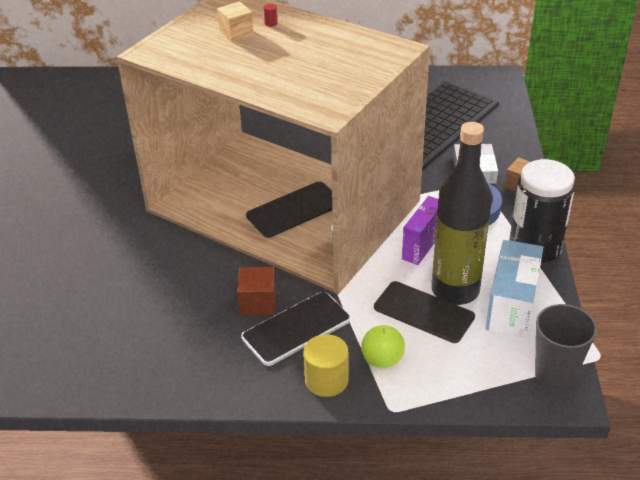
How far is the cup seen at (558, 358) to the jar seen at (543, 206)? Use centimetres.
approximately 27 cm
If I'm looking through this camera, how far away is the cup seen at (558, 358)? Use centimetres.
approximately 122 cm
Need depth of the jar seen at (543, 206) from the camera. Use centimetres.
approximately 139 cm
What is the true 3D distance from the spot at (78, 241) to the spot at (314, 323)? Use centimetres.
approximately 45 cm
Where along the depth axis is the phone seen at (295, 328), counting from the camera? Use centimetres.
approximately 137 cm
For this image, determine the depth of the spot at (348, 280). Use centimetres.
approximately 145 cm
